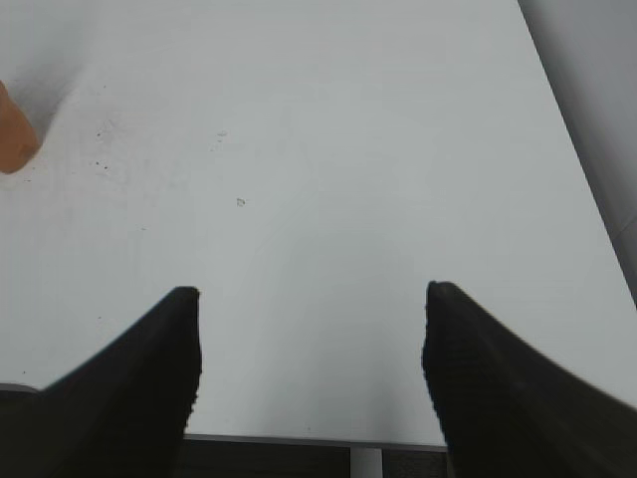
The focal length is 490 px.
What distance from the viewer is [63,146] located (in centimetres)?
43.9

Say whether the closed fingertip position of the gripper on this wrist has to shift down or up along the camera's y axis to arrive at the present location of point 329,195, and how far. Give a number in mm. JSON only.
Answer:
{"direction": "up", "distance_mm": 47}

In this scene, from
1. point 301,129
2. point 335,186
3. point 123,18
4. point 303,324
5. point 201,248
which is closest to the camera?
point 303,324

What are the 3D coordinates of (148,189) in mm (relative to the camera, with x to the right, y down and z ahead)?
(-146, -26, 418)

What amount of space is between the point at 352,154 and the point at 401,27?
0.737 ft

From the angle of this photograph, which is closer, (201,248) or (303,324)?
(303,324)

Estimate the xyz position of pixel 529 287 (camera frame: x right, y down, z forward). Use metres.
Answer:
(0.165, 0.053, 0.389)

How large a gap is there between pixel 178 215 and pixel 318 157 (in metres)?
0.14

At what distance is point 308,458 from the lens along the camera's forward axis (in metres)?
0.32

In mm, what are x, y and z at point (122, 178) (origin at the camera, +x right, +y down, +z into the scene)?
(-170, -36, 422)

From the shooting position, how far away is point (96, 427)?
66 mm

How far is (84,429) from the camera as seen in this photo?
65mm

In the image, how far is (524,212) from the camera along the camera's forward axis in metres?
0.43

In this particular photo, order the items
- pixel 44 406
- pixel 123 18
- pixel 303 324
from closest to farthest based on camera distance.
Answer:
1. pixel 44 406
2. pixel 303 324
3. pixel 123 18

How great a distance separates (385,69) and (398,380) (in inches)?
13.59

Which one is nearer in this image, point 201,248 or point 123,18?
point 201,248

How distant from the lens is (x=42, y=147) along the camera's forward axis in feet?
1.43

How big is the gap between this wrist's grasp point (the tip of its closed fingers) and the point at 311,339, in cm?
23.6

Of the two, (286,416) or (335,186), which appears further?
(335,186)

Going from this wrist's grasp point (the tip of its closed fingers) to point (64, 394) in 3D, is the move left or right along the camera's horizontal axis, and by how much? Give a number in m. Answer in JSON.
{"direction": "left", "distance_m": 0.038}

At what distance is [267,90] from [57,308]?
284 millimetres

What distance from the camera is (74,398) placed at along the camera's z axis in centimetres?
7.3

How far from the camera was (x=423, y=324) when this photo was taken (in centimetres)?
36.3

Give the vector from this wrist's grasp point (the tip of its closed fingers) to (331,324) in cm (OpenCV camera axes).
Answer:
(0.9, 5.0, 23.6)

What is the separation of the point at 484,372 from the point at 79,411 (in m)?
0.07

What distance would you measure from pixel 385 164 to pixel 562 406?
1.293 ft

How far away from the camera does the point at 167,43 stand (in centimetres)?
54.0
